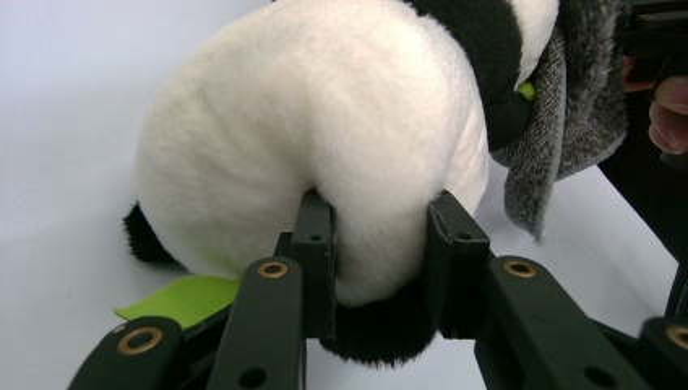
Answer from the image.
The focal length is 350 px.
Could you check which is nearer to the camera, the point at (544,264) or the green tag at (182,296)? Answer: the green tag at (182,296)
Is the point at (430,140) nearer the camera than the point at (98,129) is? Answer: yes
From this vantage point, how far off is the point at (322,125)? Answer: 0.088 m
What's the camera's distance to the point at (253,33)? Answer: 0.098 m
